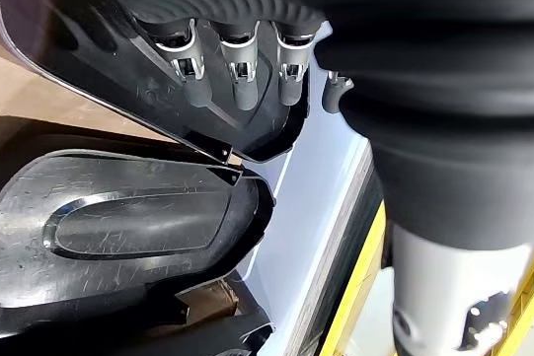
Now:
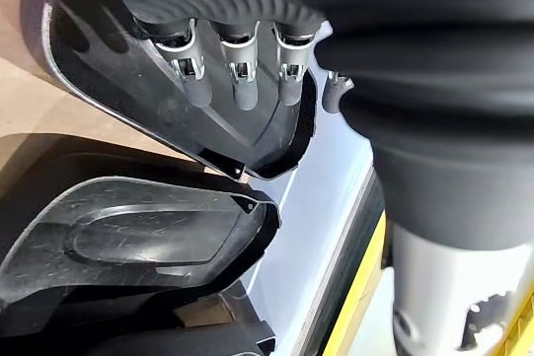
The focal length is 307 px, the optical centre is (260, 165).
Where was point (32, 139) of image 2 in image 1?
[1, 123]
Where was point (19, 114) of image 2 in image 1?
out of view
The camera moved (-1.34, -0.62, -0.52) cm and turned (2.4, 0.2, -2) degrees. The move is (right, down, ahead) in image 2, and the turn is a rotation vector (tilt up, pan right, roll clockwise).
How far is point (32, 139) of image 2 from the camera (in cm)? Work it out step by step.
In image 1: (1, 123)
Lens distortion: small
Without the rotation = (1, 123) rotated by (-2.4, -0.2, 2) degrees = (2, 127)
Parallax in x = 2 − 32 = -30 px
Pixels from centre = 2 − 260 = -258 px
Depth = (focal length × move right − pixels from centre × move ahead) / parallax = (307 × (-1.34) − (-258) × (-0.52)) / (-30) = (-411.38 − 134.16) / (-30) = -545.54 / (-30) = 18.2 cm
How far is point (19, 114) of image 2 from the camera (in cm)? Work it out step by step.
In image 1: out of view, so can't triangulate
Depth ≈ 17.6 cm
